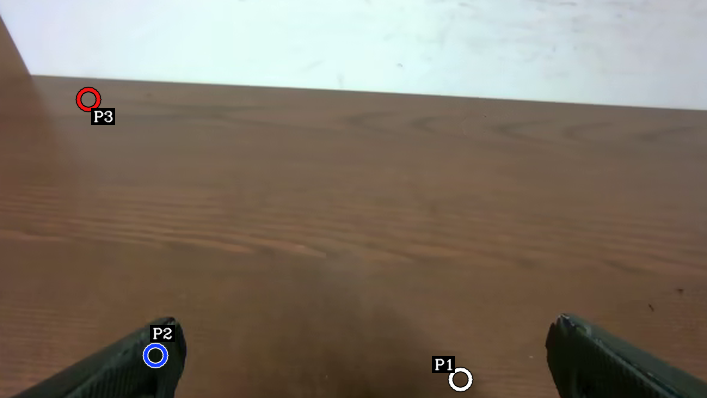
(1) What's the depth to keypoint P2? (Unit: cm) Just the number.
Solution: 8.5
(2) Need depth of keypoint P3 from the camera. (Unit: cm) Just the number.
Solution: 56.4
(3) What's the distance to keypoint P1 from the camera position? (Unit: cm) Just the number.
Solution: 24.3
